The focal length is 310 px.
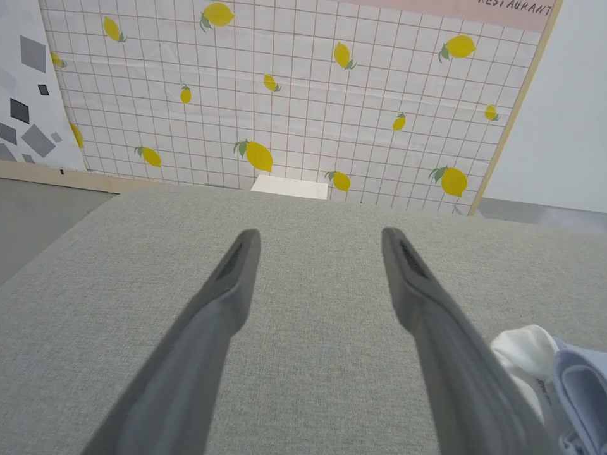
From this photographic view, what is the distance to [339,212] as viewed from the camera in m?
0.421

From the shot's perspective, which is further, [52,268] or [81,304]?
[52,268]

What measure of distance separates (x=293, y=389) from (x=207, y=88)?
2.734ft

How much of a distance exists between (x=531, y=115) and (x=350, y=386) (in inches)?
44.00

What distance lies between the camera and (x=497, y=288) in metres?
0.310

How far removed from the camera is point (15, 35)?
2.574ft

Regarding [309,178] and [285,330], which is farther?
[309,178]

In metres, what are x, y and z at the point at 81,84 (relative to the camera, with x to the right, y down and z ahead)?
(-0.638, -0.409, 0.858)

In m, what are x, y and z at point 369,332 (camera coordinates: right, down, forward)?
(0.054, 0.086, 0.256)

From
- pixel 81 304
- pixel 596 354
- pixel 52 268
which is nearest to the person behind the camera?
pixel 596 354

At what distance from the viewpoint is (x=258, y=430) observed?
195 millimetres

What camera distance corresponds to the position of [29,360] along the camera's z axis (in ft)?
0.729

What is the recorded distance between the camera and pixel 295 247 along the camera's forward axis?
0.344 m

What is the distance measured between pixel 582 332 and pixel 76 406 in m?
0.407

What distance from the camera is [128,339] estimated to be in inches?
9.51

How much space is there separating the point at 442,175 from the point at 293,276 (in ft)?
2.526

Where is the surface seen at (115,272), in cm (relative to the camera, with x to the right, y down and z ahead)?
(-18.4, 4.3, 30.3)

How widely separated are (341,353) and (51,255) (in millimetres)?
313

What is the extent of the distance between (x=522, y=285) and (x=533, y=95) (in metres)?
0.905

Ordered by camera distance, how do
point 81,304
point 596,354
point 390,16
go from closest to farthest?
point 596,354
point 81,304
point 390,16

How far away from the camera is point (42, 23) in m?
0.764

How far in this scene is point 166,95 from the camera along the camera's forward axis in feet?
2.804

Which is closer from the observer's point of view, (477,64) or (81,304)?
(81,304)
